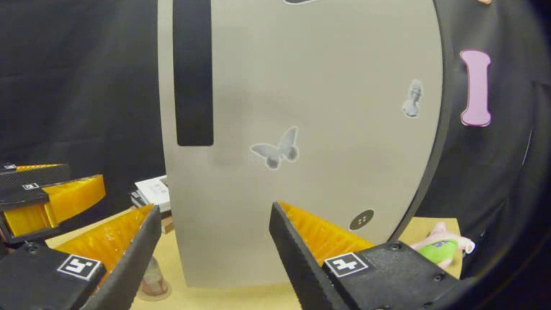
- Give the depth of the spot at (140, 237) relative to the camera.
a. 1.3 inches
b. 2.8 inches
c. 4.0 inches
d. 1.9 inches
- c
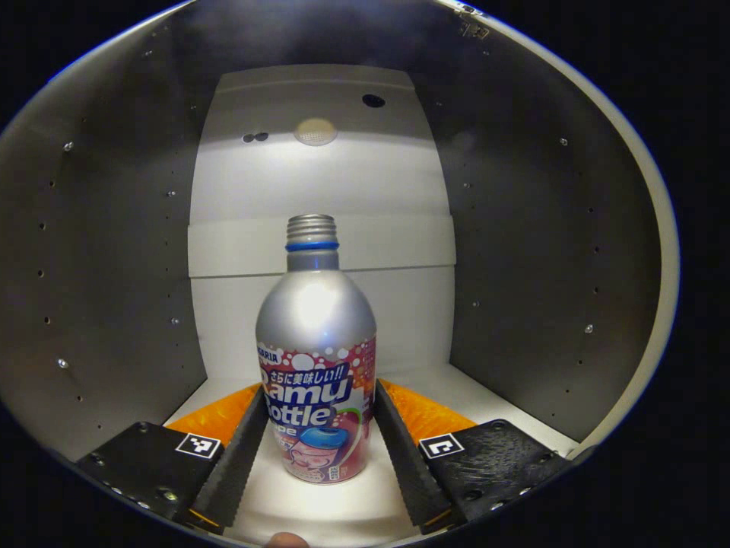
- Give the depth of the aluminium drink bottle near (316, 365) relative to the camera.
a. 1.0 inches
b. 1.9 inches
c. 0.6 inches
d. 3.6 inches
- d
